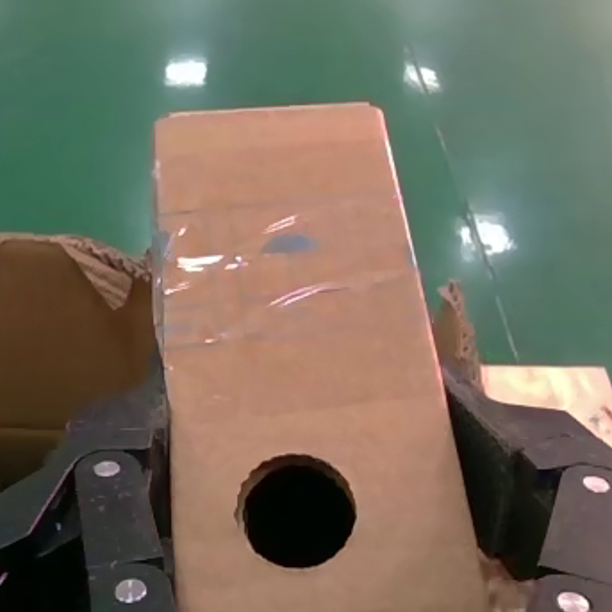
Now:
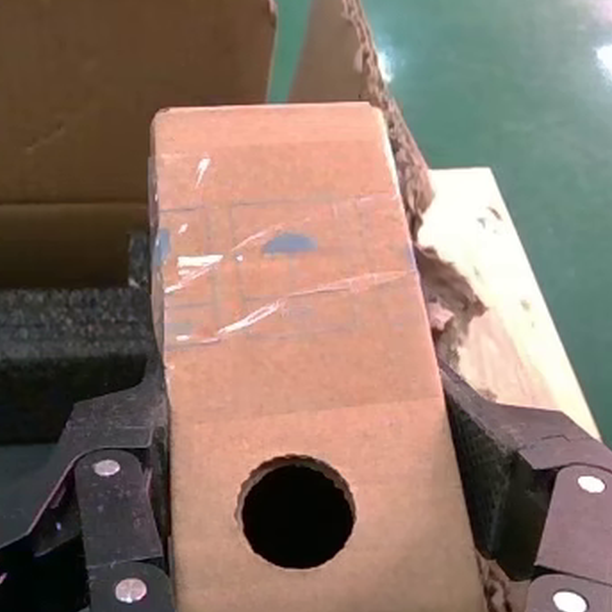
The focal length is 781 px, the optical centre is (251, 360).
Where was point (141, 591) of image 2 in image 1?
on the gripper
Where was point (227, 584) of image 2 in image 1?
moved
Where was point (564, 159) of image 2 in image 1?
out of view
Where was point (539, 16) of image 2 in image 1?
out of view
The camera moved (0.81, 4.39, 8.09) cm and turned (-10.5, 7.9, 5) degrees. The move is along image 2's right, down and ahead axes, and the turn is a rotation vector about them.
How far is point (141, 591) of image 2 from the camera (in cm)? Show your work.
Same point in image 1: it moves with the camera, so can't triangulate
Depth ≈ 9.1 cm
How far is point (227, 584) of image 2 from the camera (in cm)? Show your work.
Same point in image 1: it moved, so can't triangulate
Depth ≈ 12.3 cm
